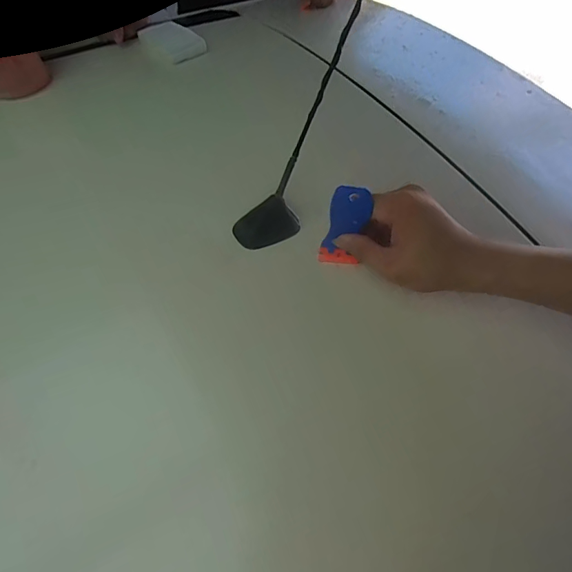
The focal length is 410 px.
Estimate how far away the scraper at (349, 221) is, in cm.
37.3
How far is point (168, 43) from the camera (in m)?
0.59
